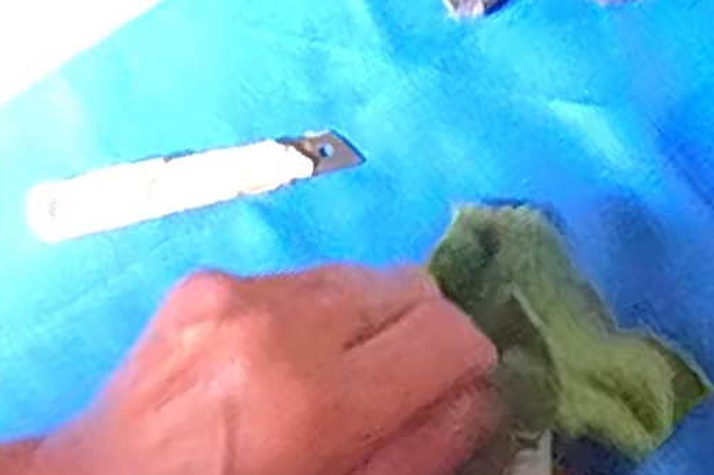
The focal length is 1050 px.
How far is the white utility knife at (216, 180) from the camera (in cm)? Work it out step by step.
Edge pixels: (24, 218), (346, 140)
Actual size across the view: about 12.2 cm
Apparent size = sqrt((346 - 24)^2 + (218 - 140)^2) = 331 px
Distance = focal length * actual size / apparent size = 1050 * 12.2 / 331 = 38.7 cm
